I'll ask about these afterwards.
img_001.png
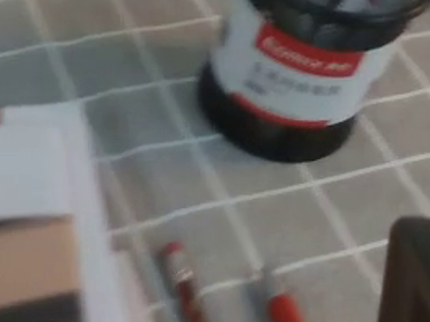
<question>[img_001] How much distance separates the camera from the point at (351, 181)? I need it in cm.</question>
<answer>49.3</answer>
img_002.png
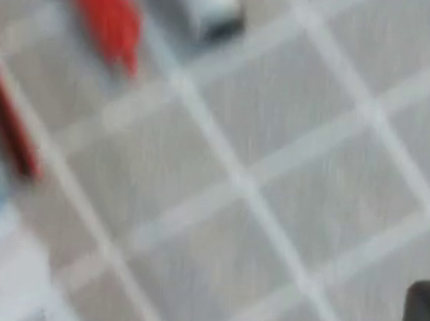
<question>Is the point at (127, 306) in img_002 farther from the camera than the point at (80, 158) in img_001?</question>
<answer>no</answer>
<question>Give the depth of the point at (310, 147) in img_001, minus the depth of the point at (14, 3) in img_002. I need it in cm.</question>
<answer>19.8</answer>
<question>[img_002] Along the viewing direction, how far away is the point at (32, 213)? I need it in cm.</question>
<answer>27.6</answer>
